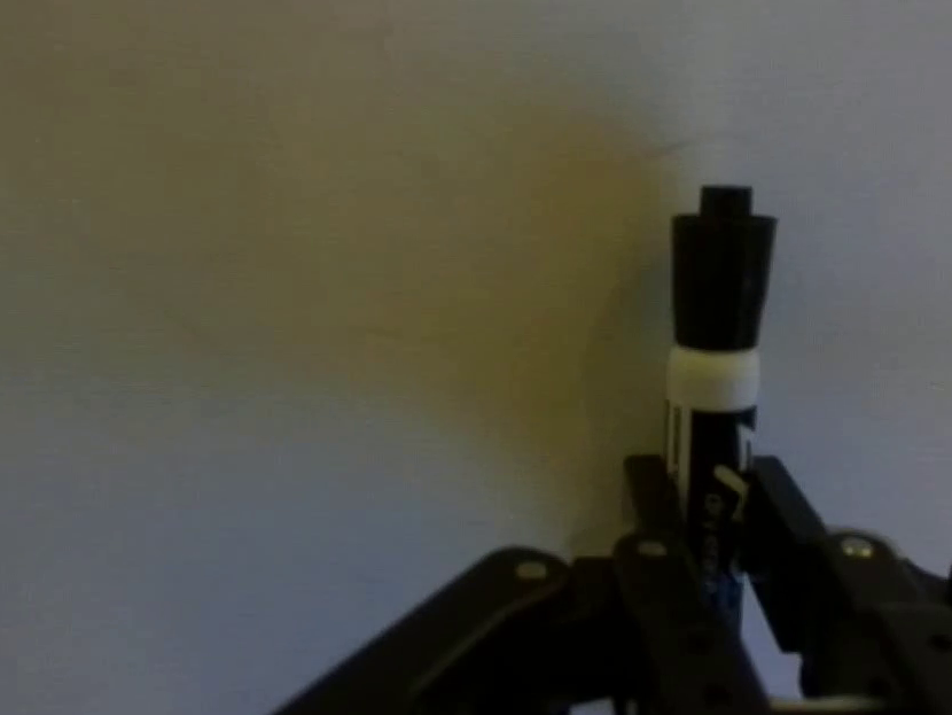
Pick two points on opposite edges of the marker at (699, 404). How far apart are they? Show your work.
Real size ≈ 1.6 cm
Edges: (666, 401), (754, 409)
Apparent size = √((754 - 666)² + (409 - 401)²) = 88 px
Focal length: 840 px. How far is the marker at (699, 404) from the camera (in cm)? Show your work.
Depth = focal length · real size / apparent size = 840 · 1.6 / 88 = 15.3 cm
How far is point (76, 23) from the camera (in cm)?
15.3
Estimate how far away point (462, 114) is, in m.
0.158
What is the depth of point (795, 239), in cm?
16.6
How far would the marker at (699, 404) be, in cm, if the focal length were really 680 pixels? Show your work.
Depth = focal length · real size / apparent size = 680 · 1.6 / 88 = 12.4 cm
